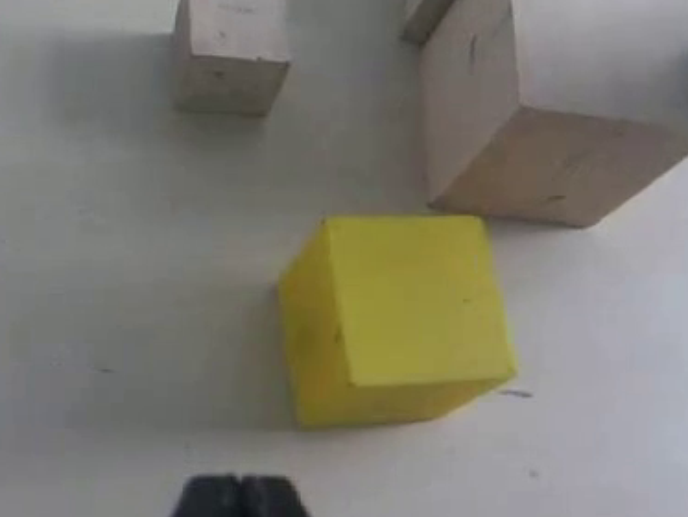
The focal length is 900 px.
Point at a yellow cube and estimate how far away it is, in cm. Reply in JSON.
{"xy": [395, 325], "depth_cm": 29.5}
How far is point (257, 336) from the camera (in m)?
0.349
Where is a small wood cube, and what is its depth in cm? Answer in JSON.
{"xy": [567, 89], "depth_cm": 32.5}
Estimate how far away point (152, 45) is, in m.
0.387
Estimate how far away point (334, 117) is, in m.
0.395
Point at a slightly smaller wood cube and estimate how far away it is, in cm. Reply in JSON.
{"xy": [231, 21], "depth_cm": 35.3}
